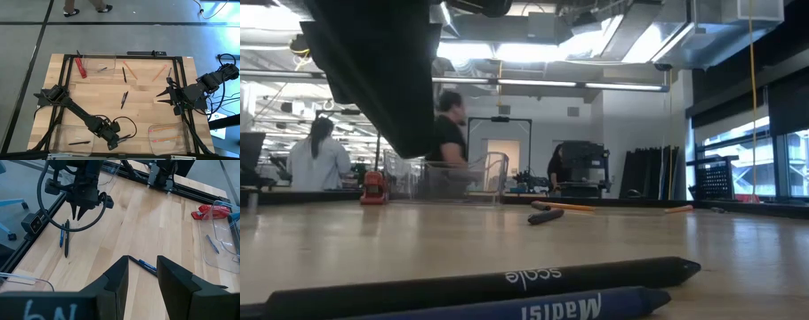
- can u tell if the pen at (145, 266) is left or right of gripper
= right
- In camera terms, does the TCP go up or down to point at the pen at (145, 266)?
= down
- What distance along the pointing axis separates the jaws from the pen at (145, 266) (cm)?
= 30.1
